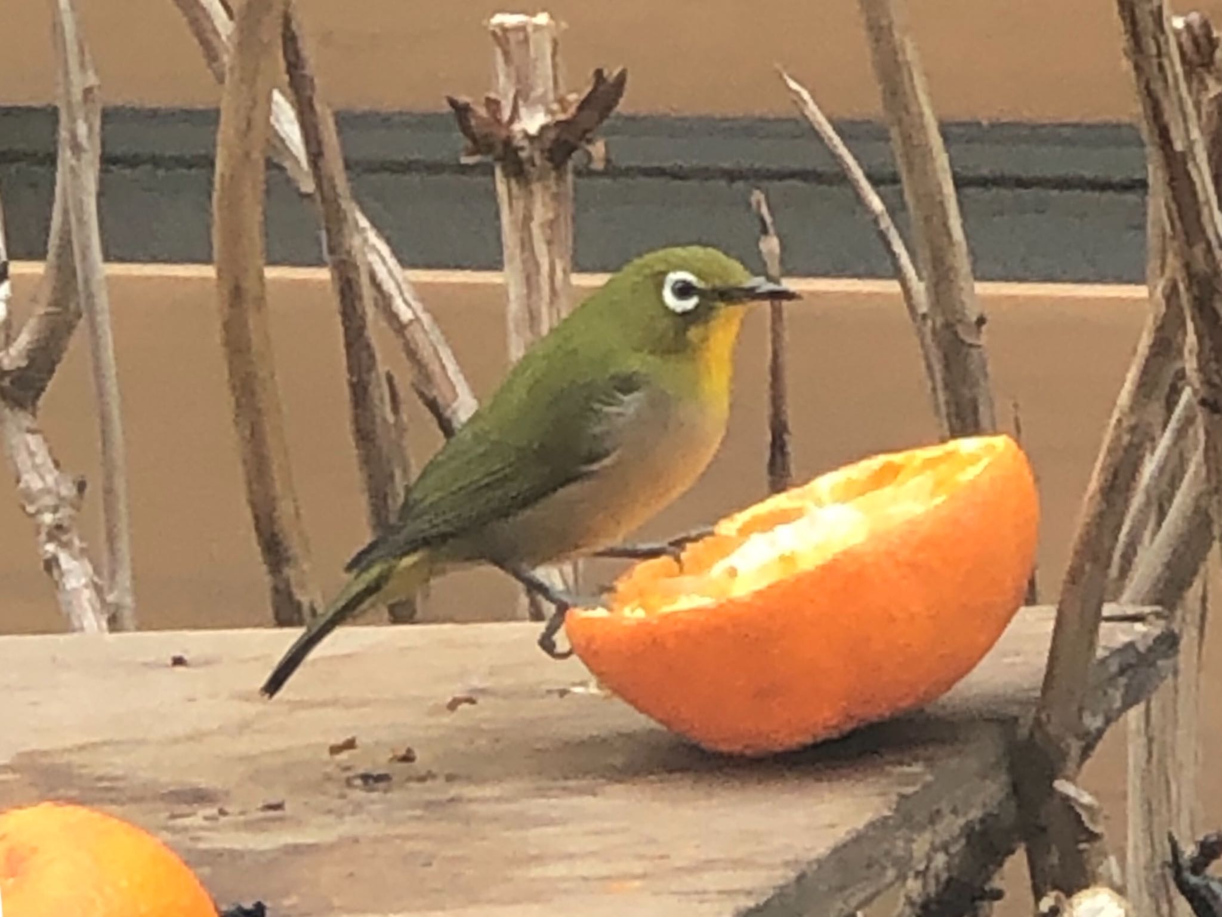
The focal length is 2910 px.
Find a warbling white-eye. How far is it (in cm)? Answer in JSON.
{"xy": [571, 438], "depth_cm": 45.7}
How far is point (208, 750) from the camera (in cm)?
42.2
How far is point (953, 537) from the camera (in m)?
0.398
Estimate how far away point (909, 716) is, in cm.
41.9
